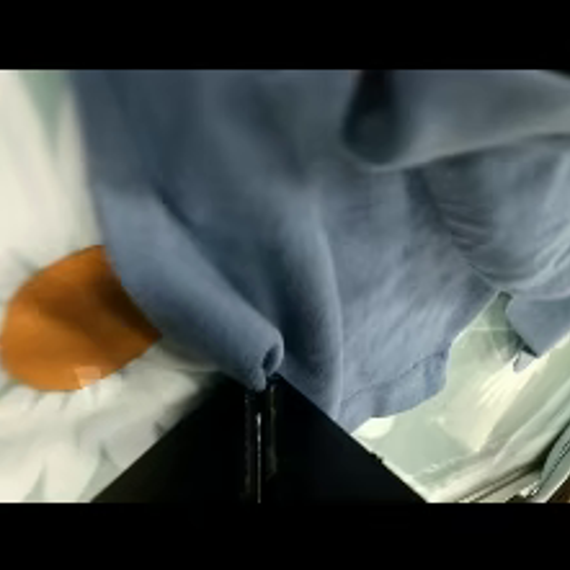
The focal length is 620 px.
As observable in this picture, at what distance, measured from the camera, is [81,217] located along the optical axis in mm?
113

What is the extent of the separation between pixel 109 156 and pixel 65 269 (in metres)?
0.024

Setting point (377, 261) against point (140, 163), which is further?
point (377, 261)

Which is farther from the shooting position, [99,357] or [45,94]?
[99,357]

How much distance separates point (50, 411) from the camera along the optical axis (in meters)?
0.137

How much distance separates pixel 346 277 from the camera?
18.3 cm

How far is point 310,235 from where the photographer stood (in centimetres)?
15.5

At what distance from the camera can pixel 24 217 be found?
0.106 m

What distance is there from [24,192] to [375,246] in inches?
4.20

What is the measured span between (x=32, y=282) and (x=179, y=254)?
0.031 metres

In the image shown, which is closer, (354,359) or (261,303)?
(261,303)

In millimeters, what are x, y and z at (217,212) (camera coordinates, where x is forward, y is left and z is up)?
(134, 15, 16)

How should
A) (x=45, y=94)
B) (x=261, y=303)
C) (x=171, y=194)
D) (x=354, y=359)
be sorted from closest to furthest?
(x=45, y=94)
(x=171, y=194)
(x=261, y=303)
(x=354, y=359)

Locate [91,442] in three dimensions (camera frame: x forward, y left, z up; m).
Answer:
(0.153, 0.048, -0.039)

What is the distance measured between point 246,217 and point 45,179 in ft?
0.155

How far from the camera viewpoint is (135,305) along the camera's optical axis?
13.3 centimetres

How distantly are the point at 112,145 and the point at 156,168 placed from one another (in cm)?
1.1

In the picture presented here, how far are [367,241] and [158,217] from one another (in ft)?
0.242

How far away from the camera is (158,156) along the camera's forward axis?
11.7cm

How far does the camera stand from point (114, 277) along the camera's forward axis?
4.93 inches

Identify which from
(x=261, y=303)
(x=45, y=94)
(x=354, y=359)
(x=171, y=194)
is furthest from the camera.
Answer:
(x=354, y=359)

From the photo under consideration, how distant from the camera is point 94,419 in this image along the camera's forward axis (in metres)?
0.148

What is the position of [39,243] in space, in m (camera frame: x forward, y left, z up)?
(0.111, 0.044, 0.007)
